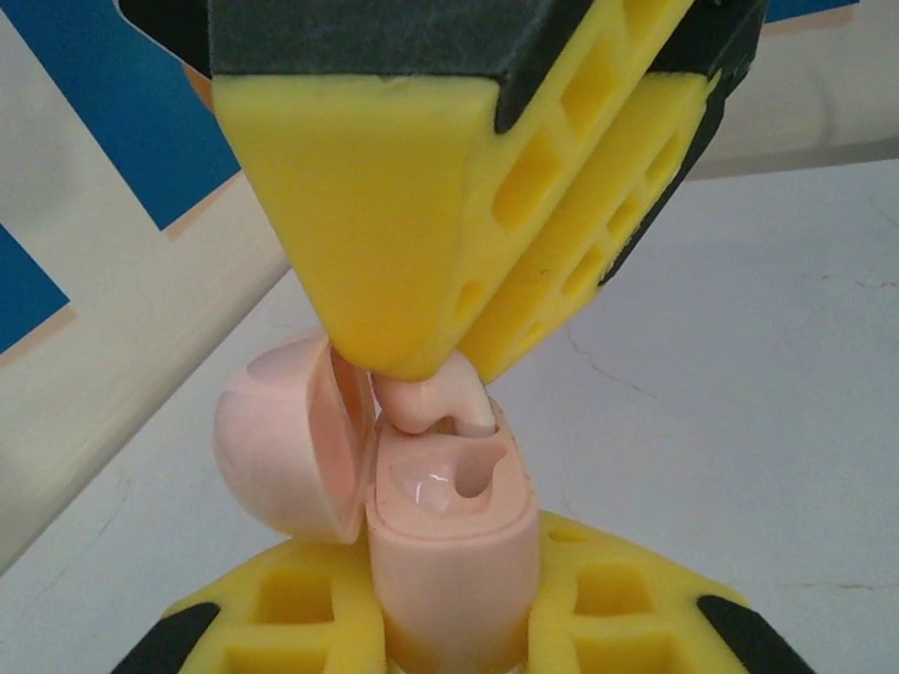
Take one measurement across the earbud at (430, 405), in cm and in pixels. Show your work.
Real size ≈ 1.4 cm
Edges: (387, 417), (485, 391)
Apparent size = √((485 - 387)² + (417 - 391)²) = 101 px
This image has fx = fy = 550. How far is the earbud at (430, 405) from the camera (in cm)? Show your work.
Distance from the camera = focal length × real size / apparent size = 550 × 1.4 / 101 = 7.6 cm
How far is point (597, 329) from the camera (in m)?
0.458
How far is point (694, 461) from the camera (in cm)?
33.9
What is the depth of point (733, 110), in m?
0.589
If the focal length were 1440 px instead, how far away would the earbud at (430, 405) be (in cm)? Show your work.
Distance from the camera = focal length × real size / apparent size = 1440 × 1.4 / 101 = 20.0 cm
